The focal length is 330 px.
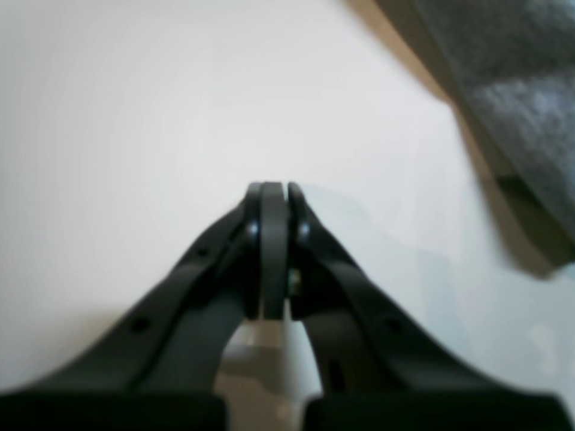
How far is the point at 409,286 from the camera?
133 mm

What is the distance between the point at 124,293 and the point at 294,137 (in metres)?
0.099

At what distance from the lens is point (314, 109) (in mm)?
131

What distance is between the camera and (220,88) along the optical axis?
0.129 metres

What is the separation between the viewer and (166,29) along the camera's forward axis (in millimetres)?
126

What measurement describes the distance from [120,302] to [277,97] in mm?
110

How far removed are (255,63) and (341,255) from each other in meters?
0.086

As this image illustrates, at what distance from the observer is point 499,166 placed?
13.2 cm

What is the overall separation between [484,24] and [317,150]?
0.073 m

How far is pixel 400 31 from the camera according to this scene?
5.19 inches

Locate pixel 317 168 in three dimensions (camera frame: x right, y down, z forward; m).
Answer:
(0.012, -0.019, 0.132)

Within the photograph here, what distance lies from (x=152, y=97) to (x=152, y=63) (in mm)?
13

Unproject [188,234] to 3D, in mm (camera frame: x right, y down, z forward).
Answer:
(-41, 8, 133)

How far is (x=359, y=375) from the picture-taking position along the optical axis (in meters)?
0.067

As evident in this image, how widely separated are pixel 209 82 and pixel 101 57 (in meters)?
0.045

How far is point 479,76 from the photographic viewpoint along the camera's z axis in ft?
0.420

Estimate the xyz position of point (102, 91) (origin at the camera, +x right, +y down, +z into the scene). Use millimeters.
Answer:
(-76, -51, 129)

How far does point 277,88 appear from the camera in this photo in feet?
0.426
